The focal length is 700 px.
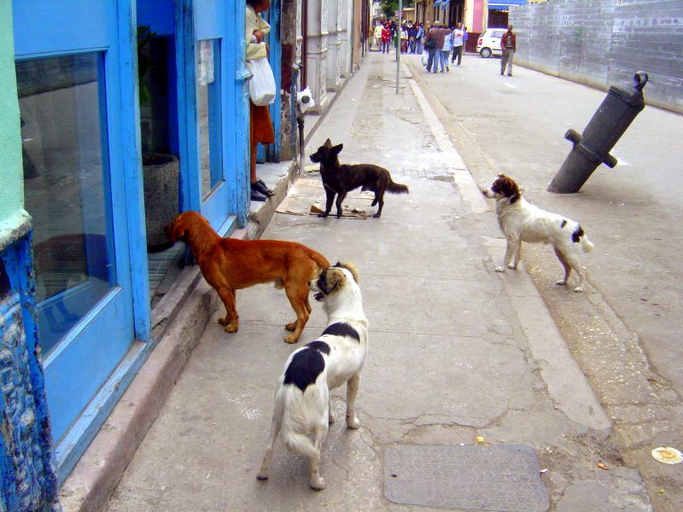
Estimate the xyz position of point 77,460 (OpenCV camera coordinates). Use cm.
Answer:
(-109, 84, 291)

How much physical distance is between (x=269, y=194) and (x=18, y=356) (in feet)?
17.5

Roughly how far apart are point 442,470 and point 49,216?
86.7 inches

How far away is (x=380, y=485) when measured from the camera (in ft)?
10.6

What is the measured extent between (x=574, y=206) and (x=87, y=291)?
691 centimetres

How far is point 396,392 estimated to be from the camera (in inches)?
160

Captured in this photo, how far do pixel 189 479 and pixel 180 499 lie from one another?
0.14 m

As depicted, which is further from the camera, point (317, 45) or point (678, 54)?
point (678, 54)

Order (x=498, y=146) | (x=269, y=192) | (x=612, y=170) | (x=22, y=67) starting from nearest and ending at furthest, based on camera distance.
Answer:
(x=22, y=67) < (x=269, y=192) < (x=612, y=170) < (x=498, y=146)

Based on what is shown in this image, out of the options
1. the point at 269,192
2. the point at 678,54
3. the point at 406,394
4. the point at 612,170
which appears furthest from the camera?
the point at 678,54

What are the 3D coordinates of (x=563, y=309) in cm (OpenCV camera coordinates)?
(179, 43, 566)

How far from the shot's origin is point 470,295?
221 inches

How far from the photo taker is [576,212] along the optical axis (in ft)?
28.1

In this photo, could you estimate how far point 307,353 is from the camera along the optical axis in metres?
3.09

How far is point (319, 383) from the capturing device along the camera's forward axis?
3.02 meters

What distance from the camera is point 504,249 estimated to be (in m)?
6.78

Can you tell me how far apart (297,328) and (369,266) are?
5.60 ft

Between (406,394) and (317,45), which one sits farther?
(317,45)

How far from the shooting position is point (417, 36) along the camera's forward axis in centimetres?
4562

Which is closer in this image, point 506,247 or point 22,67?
point 22,67

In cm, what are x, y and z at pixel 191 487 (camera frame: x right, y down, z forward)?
(-67, 103, 314)

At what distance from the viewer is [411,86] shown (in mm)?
23219

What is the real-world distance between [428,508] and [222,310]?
245cm
